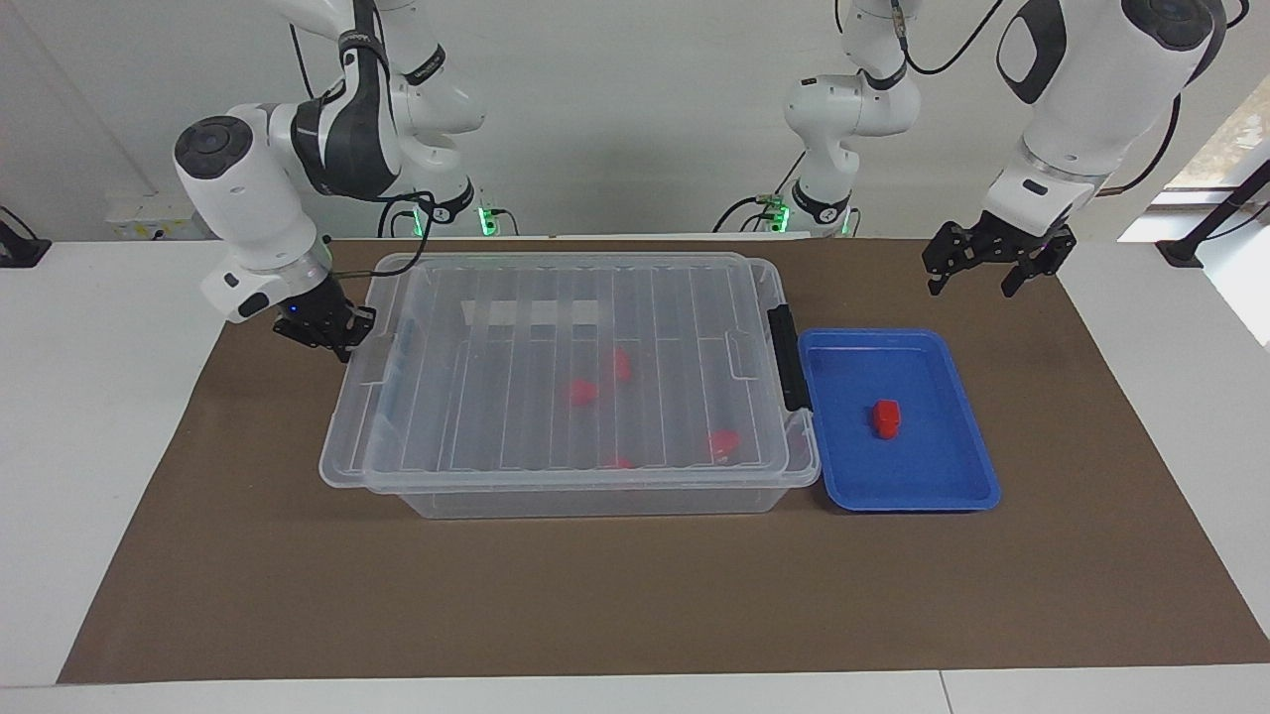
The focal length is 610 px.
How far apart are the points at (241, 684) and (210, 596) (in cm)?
13.4
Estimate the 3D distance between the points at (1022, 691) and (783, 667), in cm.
30.7
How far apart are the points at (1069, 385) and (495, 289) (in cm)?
98.9
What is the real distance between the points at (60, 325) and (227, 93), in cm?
81.8
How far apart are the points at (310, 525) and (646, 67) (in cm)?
133.2
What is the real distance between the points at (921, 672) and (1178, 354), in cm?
81.9
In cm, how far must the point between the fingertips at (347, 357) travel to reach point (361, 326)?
10.1
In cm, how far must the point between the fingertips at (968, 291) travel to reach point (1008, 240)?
12.4
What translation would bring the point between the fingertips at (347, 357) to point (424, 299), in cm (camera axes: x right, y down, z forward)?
8.6, -8.6, 6.1
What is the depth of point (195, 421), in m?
0.98
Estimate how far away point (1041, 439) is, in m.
1.00
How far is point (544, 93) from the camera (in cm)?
164.8
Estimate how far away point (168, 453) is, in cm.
95.2
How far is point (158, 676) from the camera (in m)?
0.77
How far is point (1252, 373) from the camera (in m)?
1.10
